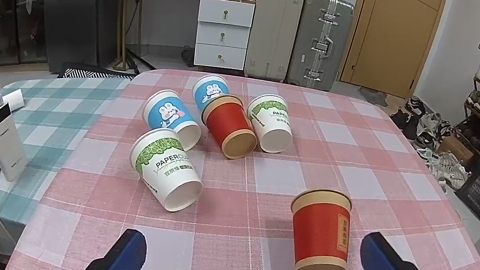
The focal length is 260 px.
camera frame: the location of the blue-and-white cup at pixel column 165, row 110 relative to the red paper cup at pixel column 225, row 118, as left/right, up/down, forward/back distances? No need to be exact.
Left by 9 cm, up by 1 cm and back by 2 cm
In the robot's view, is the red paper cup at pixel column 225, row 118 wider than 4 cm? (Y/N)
Y
